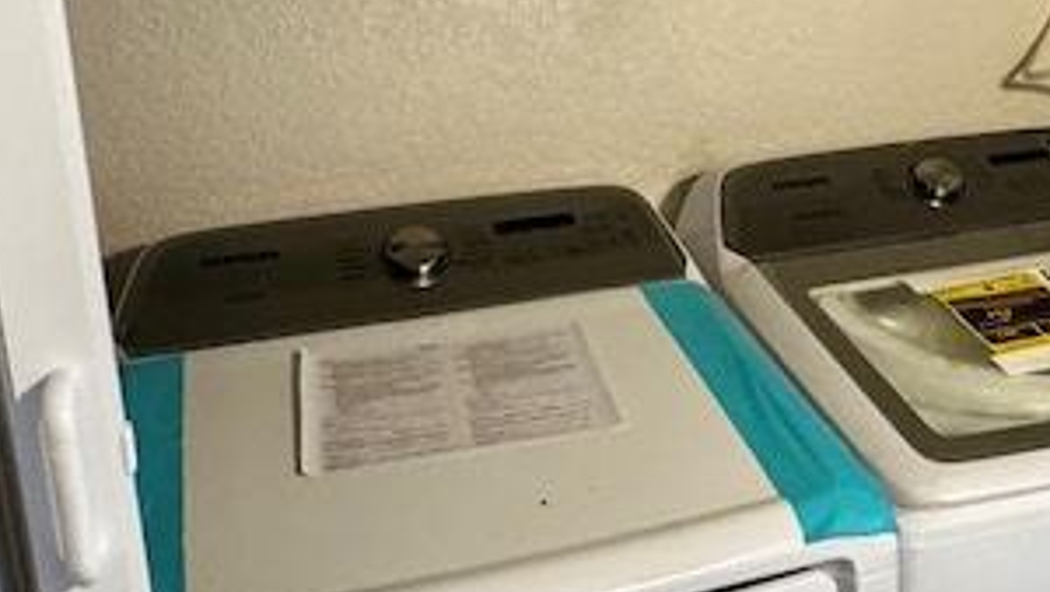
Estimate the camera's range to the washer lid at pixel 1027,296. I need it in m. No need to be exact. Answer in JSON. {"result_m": 1.7}
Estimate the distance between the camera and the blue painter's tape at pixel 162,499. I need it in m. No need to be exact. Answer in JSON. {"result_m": 1.3}
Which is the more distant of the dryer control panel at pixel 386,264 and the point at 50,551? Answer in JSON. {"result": "dryer control panel at pixel 386,264"}
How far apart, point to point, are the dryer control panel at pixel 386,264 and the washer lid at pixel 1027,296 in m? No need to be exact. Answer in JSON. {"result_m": 0.7}
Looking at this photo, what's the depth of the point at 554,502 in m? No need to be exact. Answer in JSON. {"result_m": 1.3}
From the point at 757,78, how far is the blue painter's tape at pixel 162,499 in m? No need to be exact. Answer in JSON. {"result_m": 1.0}
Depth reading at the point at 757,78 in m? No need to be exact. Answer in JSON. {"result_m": 2.0}
